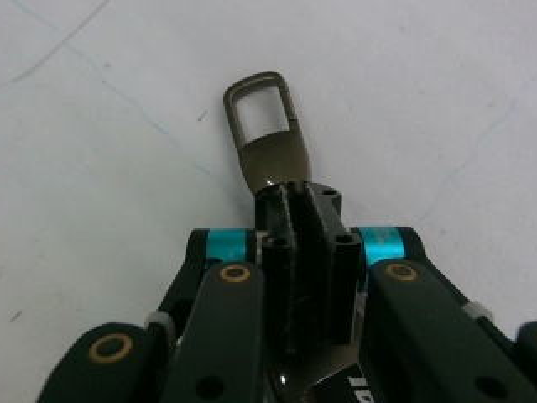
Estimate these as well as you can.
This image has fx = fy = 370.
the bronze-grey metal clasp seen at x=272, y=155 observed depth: 3.6 inches
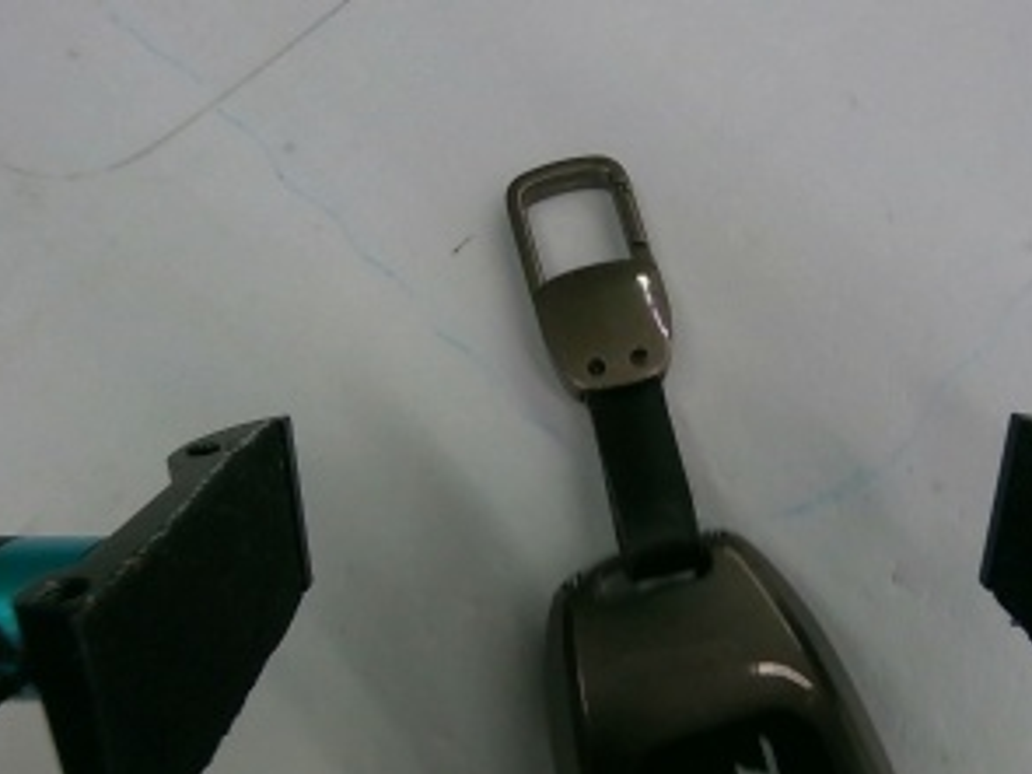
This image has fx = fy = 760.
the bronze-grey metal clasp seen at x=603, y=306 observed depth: 4.6 inches
